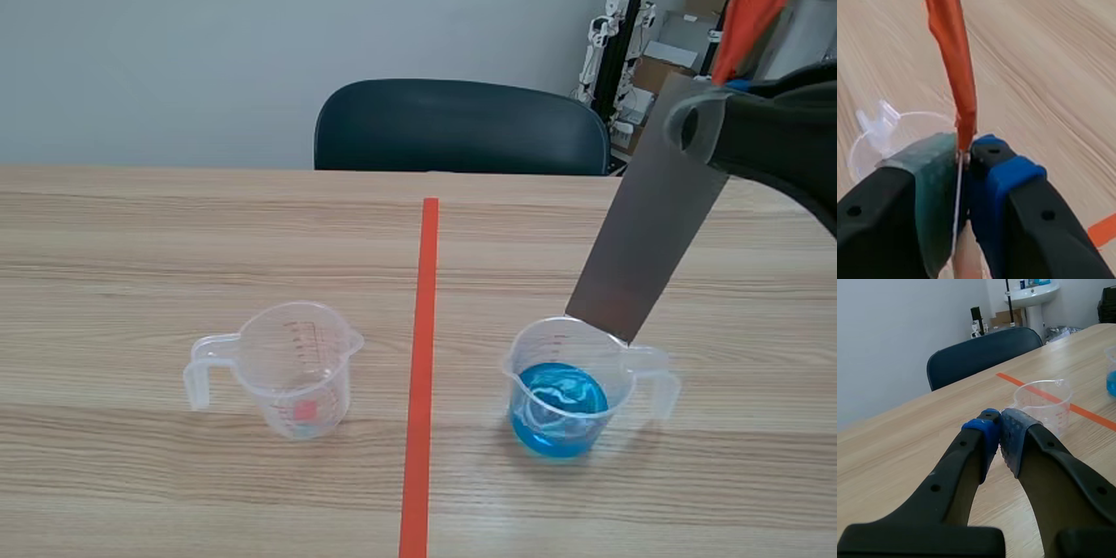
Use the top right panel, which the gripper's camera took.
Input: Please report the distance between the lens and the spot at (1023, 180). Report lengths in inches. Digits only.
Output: 4.0
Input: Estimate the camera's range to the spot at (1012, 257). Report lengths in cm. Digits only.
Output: 9.6
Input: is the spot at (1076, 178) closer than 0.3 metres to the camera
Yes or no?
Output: no
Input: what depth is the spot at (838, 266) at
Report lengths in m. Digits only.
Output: 0.078
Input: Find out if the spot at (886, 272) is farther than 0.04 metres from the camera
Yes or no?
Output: yes
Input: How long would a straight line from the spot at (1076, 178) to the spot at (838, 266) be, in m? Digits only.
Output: 0.412
